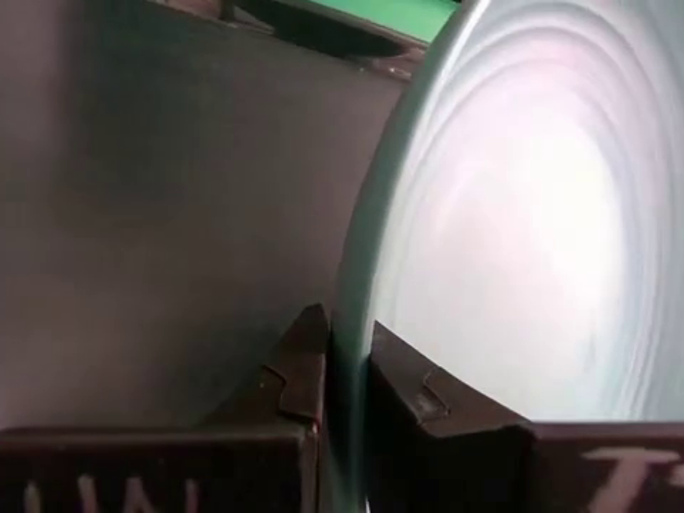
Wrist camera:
i need the depth for the spot at pixel (x=224, y=274)
Roughly is fine.
It's roughly 23 cm from the lens.
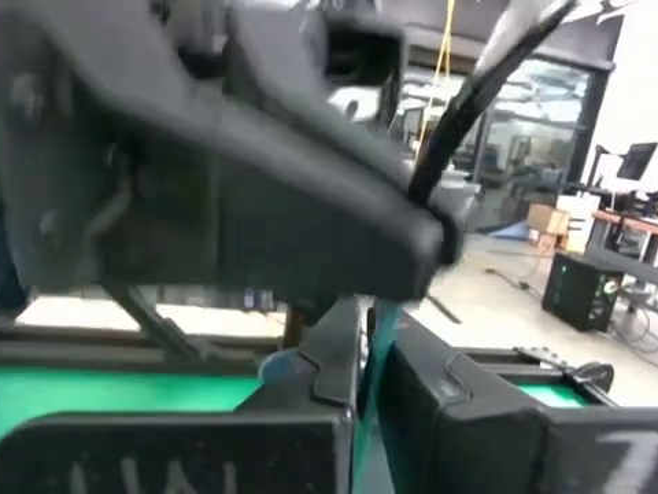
i need the depth for the spot at pixel (x=551, y=59)
Roughly is fine.
It's roughly 453 cm from the lens.
